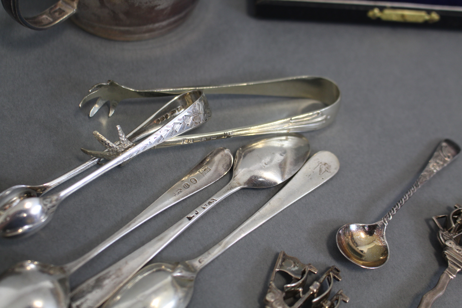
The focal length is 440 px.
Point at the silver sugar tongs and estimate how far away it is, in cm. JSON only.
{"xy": [255, 87], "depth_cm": 20.0}
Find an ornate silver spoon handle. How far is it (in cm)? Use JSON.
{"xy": [169, 199], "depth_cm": 15.8}
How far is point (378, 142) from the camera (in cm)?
19.7
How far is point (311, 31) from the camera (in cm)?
24.1
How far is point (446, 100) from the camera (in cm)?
22.2
